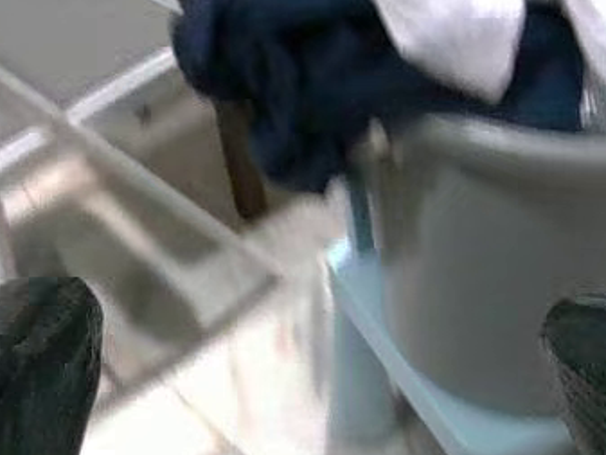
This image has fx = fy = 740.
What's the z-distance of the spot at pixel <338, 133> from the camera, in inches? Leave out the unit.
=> 17.7
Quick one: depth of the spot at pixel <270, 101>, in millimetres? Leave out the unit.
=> 472
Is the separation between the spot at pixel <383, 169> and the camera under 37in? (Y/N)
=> Y
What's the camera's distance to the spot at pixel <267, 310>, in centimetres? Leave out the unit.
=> 115.1
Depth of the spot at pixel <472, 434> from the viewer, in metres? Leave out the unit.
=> 0.641
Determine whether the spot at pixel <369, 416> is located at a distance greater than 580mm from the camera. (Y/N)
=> Y
